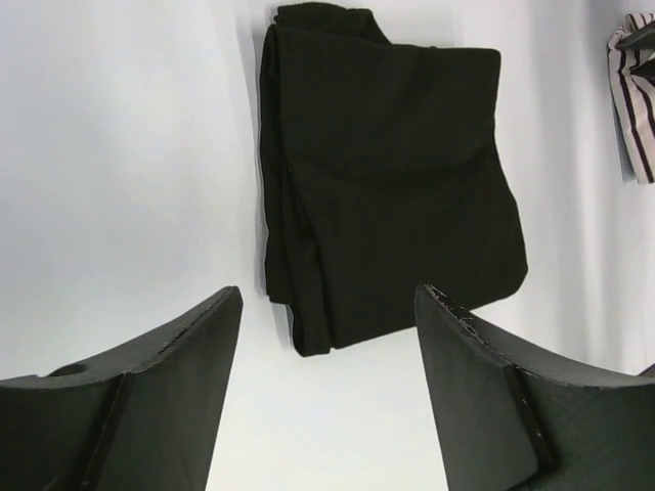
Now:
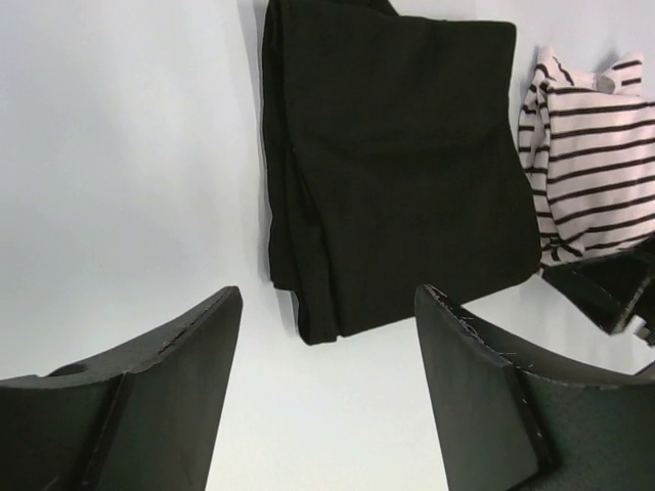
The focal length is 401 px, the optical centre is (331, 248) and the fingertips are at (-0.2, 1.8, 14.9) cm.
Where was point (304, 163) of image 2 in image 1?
[299, 182]
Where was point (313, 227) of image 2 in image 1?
[308, 244]
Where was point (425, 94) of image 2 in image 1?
[414, 117]
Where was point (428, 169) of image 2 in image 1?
[418, 188]
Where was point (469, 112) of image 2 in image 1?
[456, 133]
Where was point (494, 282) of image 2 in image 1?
[483, 295]
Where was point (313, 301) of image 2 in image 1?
[307, 314]
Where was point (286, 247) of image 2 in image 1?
[281, 262]
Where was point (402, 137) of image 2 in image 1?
[393, 158]
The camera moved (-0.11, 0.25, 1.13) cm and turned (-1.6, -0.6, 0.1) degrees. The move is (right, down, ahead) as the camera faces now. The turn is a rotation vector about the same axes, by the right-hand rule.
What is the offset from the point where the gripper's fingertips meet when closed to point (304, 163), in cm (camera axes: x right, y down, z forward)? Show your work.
Match in image 1: (299, 182)
Lens distortion: small
With the camera's turn undone = (299, 182) rotated by (1.6, 0.6, -0.1) degrees = (303, 171)
Disparity in y = 171 - 163 = 8 px, too small to triangulate
Depth by eye ≈ 22.6 cm
Right of the camera = (x - centre x) * depth / focal length = (304 - 331) * 22.6 / 401 = -1.5 cm
Down from the camera = (y - centre y) * depth / focal length = (163 - 248) * 22.6 / 401 = -4.8 cm
From the fingertips = (right, down, depth) - fingertips = (-1.5, -4.8, 22.6) - (-0.2, 1.8, 14.9) = (-1.3, -6.6, 7.7) cm
Between the fingers? no
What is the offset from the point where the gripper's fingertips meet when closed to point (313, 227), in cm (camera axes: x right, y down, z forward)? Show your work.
Match in image 1: (308, 244)
Lens distortion: small
With the camera's turn undone = (308, 244) rotated by (1.6, 0.6, -0.1) degrees = (312, 233)
Disparity in y = 233 - 227 = 6 px, too small to triangulate
Depth by eye ≈ 23.2 cm
Right of the camera = (x - centre x) * depth / focal length = (313 - 331) * 23.2 / 401 = -1.0 cm
Down from the camera = (y - centre y) * depth / focal length = (227 - 248) * 23.2 / 401 = -1.2 cm
From the fingertips = (right, down, depth) - fingertips = (-1.0, -1.2, 23.2) - (-0.2, 1.8, 14.9) = (-0.8, -3.0, 8.3) cm
Between the fingers? no
